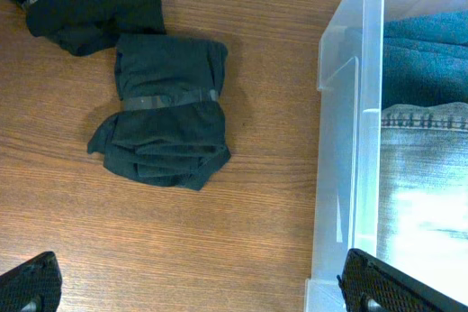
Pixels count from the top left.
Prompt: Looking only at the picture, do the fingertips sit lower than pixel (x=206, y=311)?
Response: no

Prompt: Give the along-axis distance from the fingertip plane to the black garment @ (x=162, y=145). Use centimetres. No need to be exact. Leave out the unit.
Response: 19

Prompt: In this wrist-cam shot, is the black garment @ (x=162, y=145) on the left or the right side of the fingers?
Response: left

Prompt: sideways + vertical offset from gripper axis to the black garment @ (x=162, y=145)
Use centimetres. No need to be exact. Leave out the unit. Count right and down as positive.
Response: -4, 4

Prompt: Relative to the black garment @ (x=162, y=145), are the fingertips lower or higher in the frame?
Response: lower

